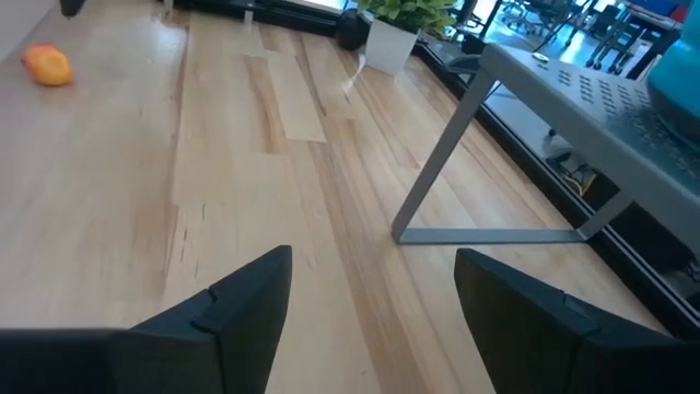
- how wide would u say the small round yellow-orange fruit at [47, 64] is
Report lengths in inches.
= 1.2
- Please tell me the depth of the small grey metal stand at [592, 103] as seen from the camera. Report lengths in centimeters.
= 15.1
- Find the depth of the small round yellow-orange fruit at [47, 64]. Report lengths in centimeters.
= 28.2
